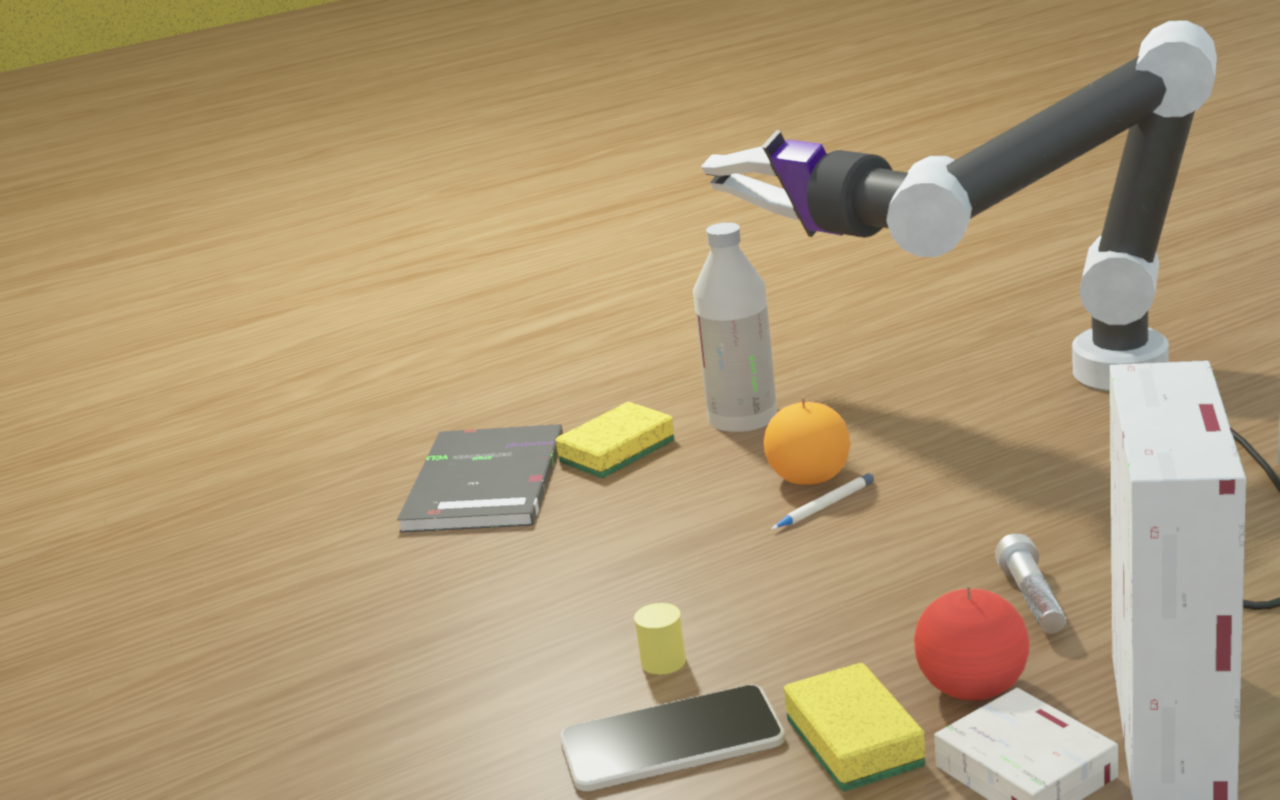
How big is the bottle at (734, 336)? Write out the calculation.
Real size: about 19.5 cm
Endpoints: (722, 223), (744, 430)
Size in the image = sqrt((744 - 722)^2 + (430 - 223)^2) = 208 px
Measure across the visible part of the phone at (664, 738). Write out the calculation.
Real size: about 14.5 cm
Endpoints: (567, 761), (774, 712)
Size in the image = sqrt((774 - 567)^2 + (761 - 712)^2) = 213 px
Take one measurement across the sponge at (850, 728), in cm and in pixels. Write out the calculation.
Real size: about 6.6 cm
Endpoints: (815, 756), (892, 697)
Size in the image = sqrt((892 - 815)^2 + (756 - 697)^2) = 97 px
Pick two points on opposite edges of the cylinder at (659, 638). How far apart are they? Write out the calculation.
Real size: about 5.0 cm
Endpoints: (655, 604), (664, 673)
Size in the image = sqrt((664 - 655)^2 + (673 - 604)^2) = 70 px
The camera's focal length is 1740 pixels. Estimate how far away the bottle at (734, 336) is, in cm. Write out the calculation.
Depth = focal length * real size / size in the image = 1740 * 19.5 / 208 = 163.1 cm
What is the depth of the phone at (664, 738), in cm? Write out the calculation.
Depth = focal length * real size / size in the image = 1740 * 14.5 / 213 = 118.5 cm
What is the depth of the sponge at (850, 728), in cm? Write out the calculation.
Depth = focal length * real size / size in the image = 1740 * 6.6 / 97 = 118.4 cm
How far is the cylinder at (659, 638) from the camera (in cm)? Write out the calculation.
Depth = focal length * real size / size in the image = 1740 * 5.0 / 70 = 124.3 cm
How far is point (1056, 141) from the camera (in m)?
1.47
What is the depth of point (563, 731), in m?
1.21
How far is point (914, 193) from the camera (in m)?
1.44
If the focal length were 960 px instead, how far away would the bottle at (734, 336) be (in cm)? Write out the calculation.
Depth = focal length * real size / size in the image = 960 * 19.5 / 208 = 90.0 cm
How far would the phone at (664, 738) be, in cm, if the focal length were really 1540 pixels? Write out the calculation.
Depth = focal length * real size / size in the image = 1540 * 14.5 / 213 = 104.8 cm
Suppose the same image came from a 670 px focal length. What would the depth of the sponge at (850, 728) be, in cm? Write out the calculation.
Depth = focal length * real size / size in the image = 670 * 6.6 / 97 = 45.6 cm
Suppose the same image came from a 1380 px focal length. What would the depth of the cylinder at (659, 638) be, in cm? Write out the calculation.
Depth = focal length * real size / size in the image = 1380 * 5.0 / 70 = 98.6 cm
